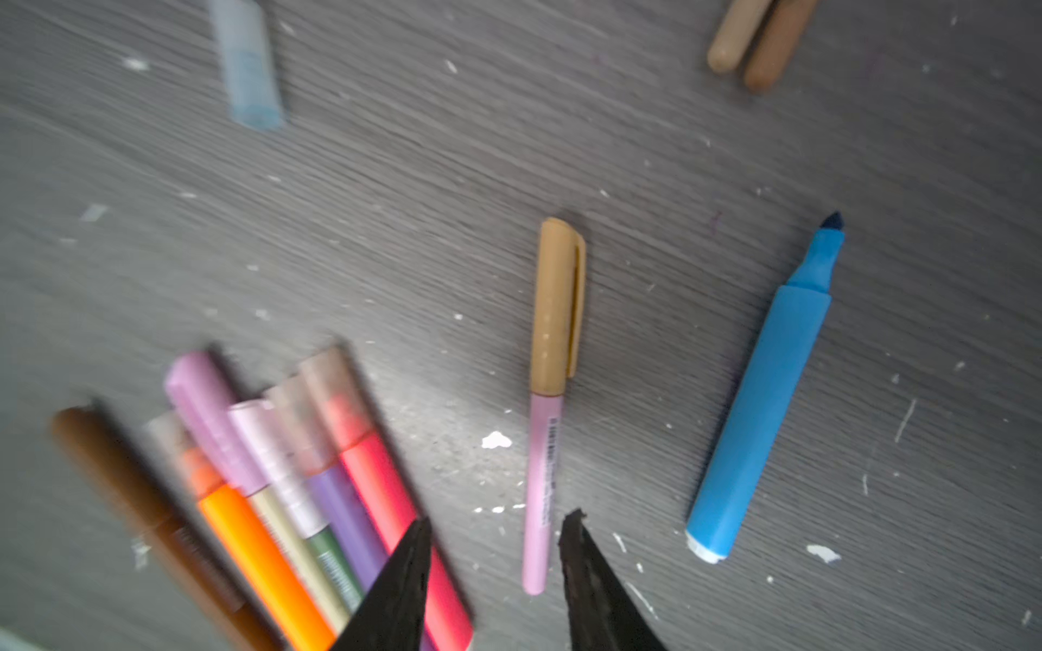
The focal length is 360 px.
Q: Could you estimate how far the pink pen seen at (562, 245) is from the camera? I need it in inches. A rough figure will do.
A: 5
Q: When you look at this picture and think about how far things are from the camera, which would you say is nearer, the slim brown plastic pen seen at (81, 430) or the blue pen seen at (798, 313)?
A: blue pen
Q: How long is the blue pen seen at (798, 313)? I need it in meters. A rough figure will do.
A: 0.12
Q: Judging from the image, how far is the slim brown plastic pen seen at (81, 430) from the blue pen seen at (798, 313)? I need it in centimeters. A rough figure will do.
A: 28
